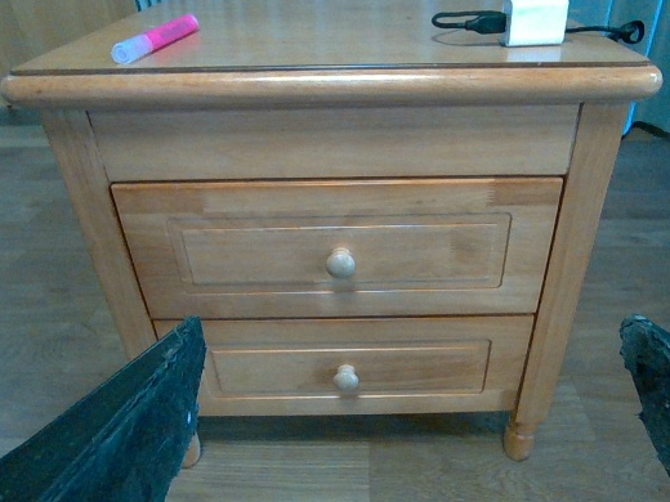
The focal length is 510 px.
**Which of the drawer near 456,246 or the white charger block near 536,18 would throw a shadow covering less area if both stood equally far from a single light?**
the white charger block

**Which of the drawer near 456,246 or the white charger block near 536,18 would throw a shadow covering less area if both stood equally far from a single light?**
the white charger block

